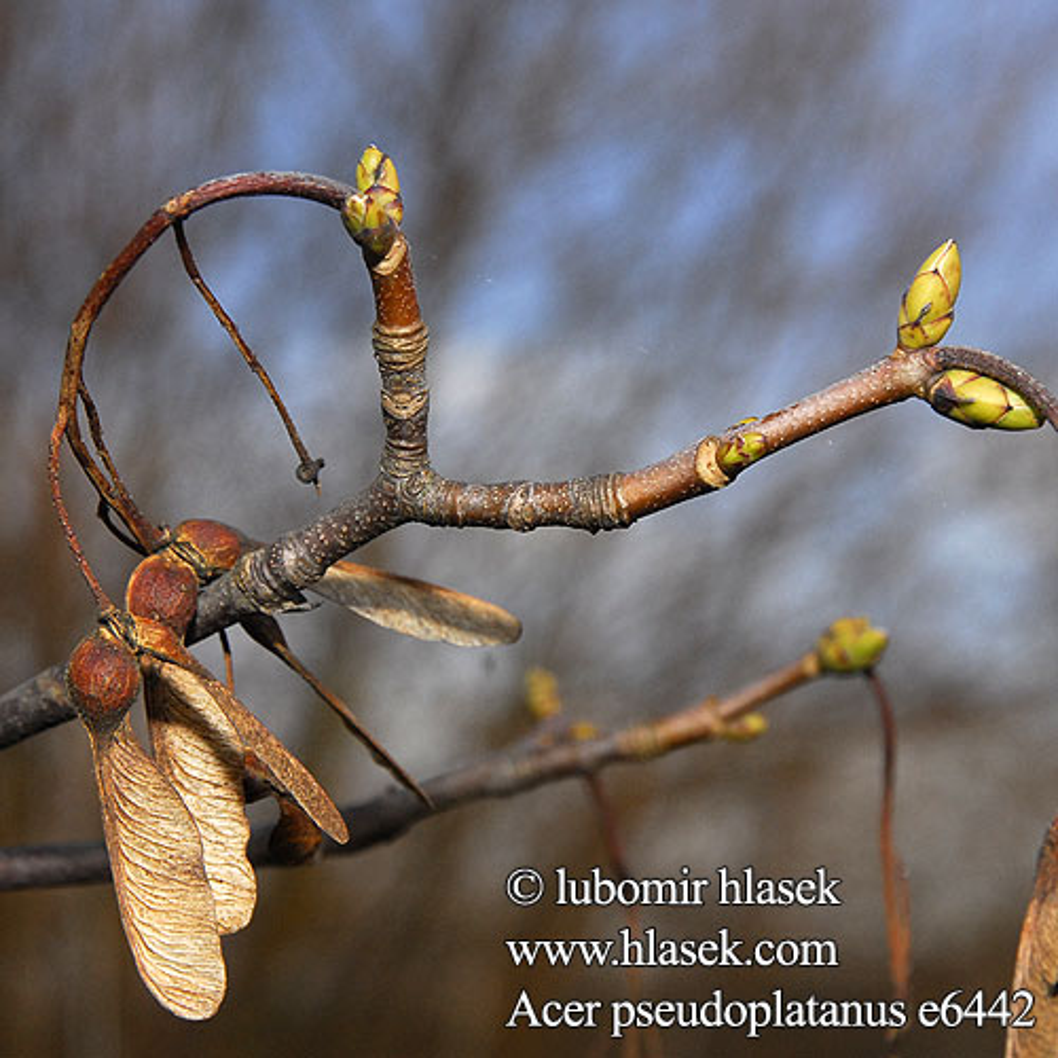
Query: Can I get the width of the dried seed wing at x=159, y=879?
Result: 0.8 cm
